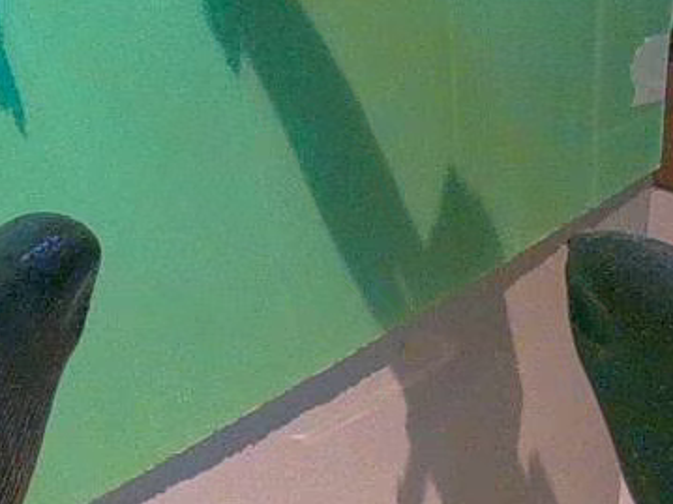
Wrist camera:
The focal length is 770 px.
> What's the length of the vector from the surface at [373, 454] to the surface at [280, 8]?
A. 17.2cm
B. 27.1cm
B.
> 90cm — is the surface at [373, 454] closer than that to the camera?
A. No
B. Yes
B.
> Depth of the surface at [186, 499] from the viewer?
A. 37.4cm
B. 10.6cm
C. 16.1cm
D. 24.5cm
A.
> I'd like to know which is nearer the camera: the surface at [467, 407] or the surface at [619, 385].
A. the surface at [467, 407]
B. the surface at [619, 385]
B.
> Depth reading at the surface at [280, 8]?
A. 139.9cm
B. 65.4cm
C. 30.6cm
D. 299.2cm
C.
> How far back from the lens is the surface at [343, 53]?
A. 19.6cm
B. 33.7cm
C. 11.4cm
D. 57.9cm
B.
> How far away from the viewer does the surface at [14, 480] sit?
A. 3.7cm
B. 7.8cm
C. 16.3cm
B.
> What's the length of the vector from the surface at [343, 53] to the surface at [619, 385]?
A. 13.5cm
B. 26.5cm
B.
